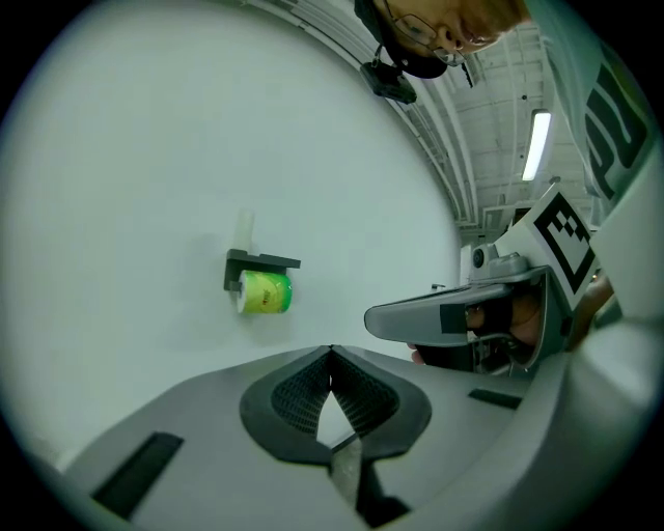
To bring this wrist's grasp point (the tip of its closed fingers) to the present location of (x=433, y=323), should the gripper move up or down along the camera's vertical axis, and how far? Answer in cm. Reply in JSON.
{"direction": "up", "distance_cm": 2.2}

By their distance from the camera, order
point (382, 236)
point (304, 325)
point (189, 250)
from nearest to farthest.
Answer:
point (189, 250) < point (304, 325) < point (382, 236)

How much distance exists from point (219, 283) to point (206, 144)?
36.8cm

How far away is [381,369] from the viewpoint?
6.7cm

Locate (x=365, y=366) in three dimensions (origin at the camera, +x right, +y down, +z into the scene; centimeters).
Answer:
(1.8, 5.3, 7.2)

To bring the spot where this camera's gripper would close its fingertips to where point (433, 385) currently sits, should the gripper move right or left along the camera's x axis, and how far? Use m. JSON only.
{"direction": "right", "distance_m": 0.034}

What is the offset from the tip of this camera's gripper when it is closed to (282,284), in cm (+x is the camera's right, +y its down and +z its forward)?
(-11.3, -1.1, 22.1)

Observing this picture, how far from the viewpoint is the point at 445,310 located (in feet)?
0.236

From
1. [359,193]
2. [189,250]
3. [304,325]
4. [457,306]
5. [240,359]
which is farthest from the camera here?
[359,193]

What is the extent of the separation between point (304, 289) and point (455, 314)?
1.498 feet

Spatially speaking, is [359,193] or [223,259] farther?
[359,193]

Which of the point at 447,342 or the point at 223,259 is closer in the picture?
the point at 447,342

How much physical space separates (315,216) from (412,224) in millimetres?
800

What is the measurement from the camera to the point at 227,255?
1.153 feet

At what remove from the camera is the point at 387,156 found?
0.806m

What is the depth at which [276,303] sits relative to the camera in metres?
0.318

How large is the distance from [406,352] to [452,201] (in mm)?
2428

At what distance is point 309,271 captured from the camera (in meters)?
0.507

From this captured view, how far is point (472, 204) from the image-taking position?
79.39 inches

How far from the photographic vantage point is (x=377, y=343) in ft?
2.522

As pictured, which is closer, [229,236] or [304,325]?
[229,236]

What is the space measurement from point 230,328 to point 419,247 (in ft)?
4.051

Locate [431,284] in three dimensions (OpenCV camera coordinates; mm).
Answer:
(940, 183, 1318)

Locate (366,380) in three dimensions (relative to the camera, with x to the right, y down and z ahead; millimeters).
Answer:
(18, 57, 66)

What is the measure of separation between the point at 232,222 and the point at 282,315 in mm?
299

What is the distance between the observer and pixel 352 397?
7.6 cm

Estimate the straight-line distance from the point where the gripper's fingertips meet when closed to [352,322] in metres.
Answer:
0.566
